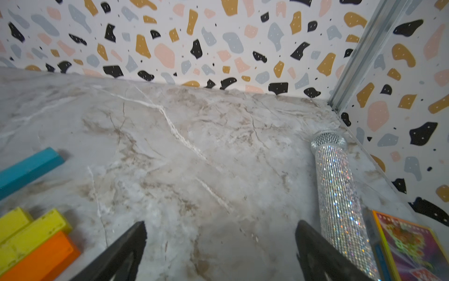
Tell me the along-axis distance from the gripper's tips to the yellow block at column 41, row 228. Measure in mm.
Answer:
Roughly 39mm ahead of the tips.
The orange block at column 42, row 265: left or right of the hand?
Answer:
Left for the orange block at column 42, row 265.
How far ahead along the tool axis is the orange block at column 42, row 265 from the TCP (mm)?
Answer:
About 13mm, forward only.
What's the image-vertical offset of the orange block at column 42, row 265 from the gripper's line in the wrist camera (mm)?
Answer:
66mm down in the tool frame.
which way to nudge the arm for the yellow block at column 41, row 228, left or right
Answer:
The yellow block at column 41, row 228? left.
